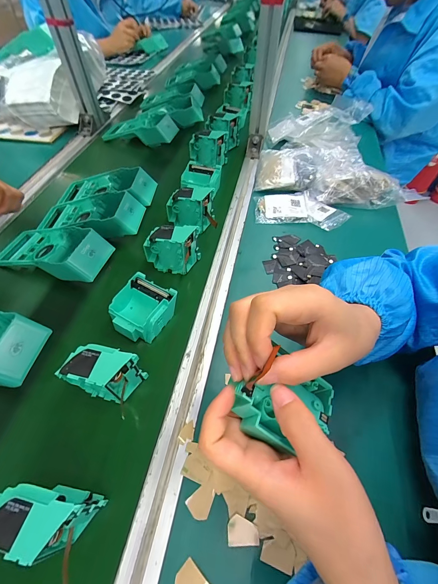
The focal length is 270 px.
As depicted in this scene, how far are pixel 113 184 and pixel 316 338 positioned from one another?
0.529 metres

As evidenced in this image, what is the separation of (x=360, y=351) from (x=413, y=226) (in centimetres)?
193.3

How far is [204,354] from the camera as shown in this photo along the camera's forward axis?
14.12 inches

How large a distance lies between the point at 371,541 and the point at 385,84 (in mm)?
1037

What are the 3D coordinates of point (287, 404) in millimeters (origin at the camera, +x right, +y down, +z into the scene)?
(42, 70, 164)

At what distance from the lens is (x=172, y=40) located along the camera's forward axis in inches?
54.43

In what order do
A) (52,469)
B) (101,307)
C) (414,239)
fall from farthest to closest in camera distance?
(414,239)
(101,307)
(52,469)

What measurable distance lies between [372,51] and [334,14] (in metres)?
1.366

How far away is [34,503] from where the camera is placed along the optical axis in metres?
0.212

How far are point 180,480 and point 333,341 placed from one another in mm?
225

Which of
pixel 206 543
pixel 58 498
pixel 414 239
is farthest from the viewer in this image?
pixel 414 239

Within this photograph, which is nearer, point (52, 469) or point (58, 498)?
point (58, 498)

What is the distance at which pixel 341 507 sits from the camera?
14.5 cm

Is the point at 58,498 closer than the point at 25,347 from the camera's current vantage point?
Yes

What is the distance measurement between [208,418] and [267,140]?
73.2cm

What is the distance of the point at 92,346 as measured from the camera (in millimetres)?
292

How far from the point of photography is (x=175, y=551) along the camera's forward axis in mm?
246

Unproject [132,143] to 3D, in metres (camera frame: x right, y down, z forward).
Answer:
(-0.219, -0.377, 0.675)

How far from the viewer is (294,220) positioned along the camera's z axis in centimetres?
51.2

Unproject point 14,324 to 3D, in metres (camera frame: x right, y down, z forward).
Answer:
(-0.250, 0.040, 0.326)

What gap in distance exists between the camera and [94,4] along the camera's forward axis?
39.73 inches

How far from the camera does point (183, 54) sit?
48.25 inches

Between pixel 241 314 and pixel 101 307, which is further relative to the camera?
pixel 101 307
